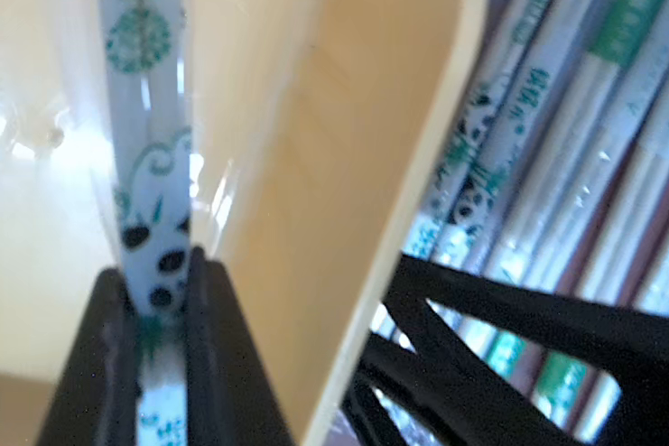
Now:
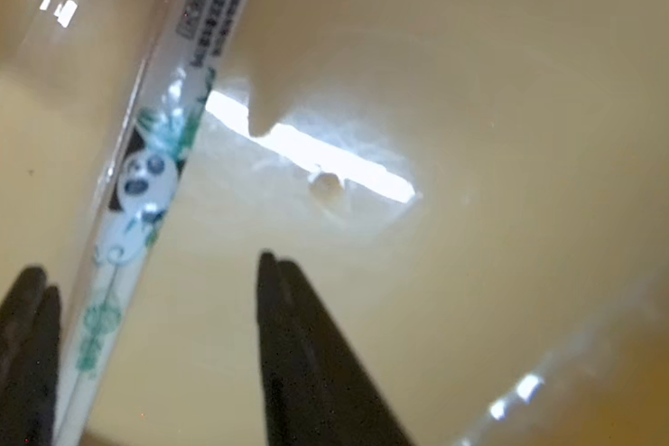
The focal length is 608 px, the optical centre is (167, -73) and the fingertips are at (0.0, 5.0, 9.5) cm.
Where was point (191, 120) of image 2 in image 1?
out of view
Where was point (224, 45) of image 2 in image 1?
out of view
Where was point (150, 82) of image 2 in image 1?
out of view
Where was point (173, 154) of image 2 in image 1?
out of view
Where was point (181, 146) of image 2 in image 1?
out of view
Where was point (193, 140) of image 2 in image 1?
out of view
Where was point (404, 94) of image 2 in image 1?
[80, 74]
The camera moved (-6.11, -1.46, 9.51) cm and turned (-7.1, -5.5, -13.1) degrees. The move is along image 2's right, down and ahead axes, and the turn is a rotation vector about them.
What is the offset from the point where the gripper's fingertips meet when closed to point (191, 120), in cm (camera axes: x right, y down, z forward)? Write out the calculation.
Match in image 1: out of view, so can't triangulate
Estimated depth ≈ 10.8 cm
Right of the camera ≈ 0.4 cm
Down from the camera ≈ 3.2 cm
Offset = (right, down, depth) − fingertips = (0.4, 3.2, 10.8) − (0.0, 5.0, 9.5) = (0.4, -1.8, 1.3) cm
Is that point where the fingertips would close? no
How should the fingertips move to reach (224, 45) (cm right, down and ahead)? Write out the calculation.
Match in image 1: out of view, so can't triangulate
Estimated depth ≈ 10.4 cm
Right of the camera = (x − centre x) × depth / focal length = (224 − 167) × 10.4 / 608 = 1.0 cm
Down from the camera = (y − centre y) × depth / focal length = (45 − (-73)) × 10.4 / 608 = 2.0 cm
Offset = (right, down, depth) − fingertips = (1.0, 2.0, 10.4) − (0.0, 5.0, 9.5) = (1.0, -3.0, 0.9) cm
Is that point where the fingertips would close? no
